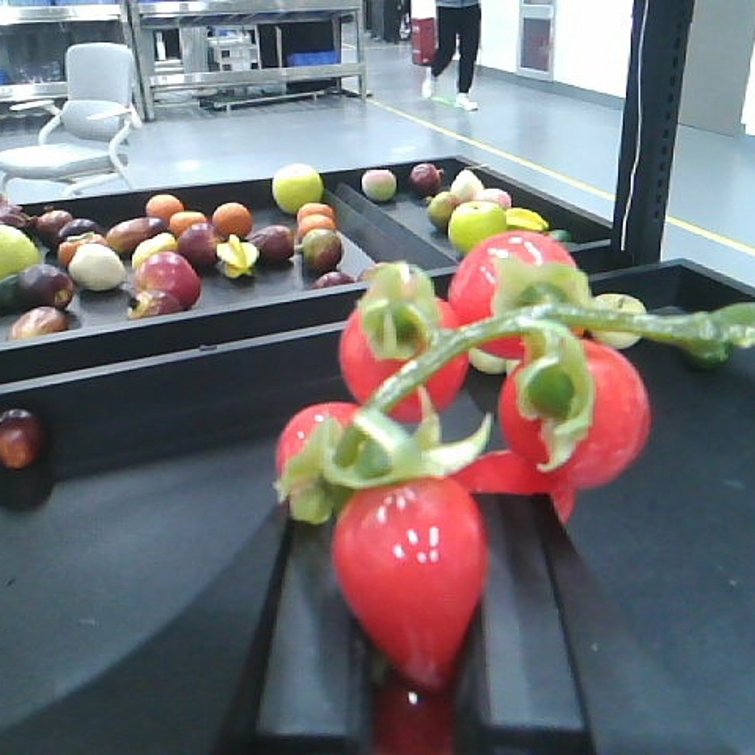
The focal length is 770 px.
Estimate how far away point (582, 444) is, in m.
0.109
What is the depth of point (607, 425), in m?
0.112
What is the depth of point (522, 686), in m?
0.078
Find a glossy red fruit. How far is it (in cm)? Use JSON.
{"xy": [408, 538], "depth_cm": 8.9}
